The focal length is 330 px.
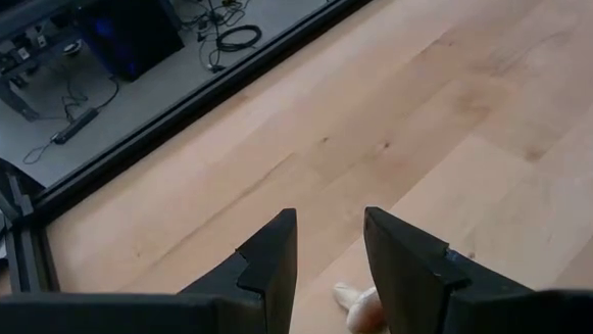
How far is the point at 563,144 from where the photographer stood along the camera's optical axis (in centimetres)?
22.5

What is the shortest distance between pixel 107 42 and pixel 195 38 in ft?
1.94

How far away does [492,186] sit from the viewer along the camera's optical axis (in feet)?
0.72

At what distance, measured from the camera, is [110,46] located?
2.28 meters

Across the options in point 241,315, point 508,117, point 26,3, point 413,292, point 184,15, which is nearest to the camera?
point 241,315

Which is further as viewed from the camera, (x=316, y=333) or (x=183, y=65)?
(x=183, y=65)

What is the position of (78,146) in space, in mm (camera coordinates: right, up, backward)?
(-1334, 125, -2008)

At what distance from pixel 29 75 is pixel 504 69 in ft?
11.88

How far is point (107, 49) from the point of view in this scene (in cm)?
227.0

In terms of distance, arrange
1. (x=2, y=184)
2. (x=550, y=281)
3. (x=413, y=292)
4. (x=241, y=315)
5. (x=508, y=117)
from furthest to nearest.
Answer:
(x=2, y=184)
(x=508, y=117)
(x=550, y=281)
(x=413, y=292)
(x=241, y=315)

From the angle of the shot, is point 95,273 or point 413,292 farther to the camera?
point 95,273

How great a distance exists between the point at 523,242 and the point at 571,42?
0.666ft

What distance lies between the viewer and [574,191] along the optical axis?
20.4 cm

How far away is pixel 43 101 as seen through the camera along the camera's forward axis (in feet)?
8.17

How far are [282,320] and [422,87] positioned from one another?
263mm

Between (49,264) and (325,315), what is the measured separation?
228 mm

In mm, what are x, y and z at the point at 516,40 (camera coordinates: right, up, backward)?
(202, 116, -299)

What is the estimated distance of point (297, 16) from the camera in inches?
89.48

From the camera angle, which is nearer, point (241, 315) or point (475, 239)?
point (241, 315)

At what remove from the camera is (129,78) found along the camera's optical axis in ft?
7.81

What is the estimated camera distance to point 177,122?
1.098 feet

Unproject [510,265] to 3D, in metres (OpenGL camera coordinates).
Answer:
(0.123, -0.056, -0.188)

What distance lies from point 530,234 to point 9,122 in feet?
10.42
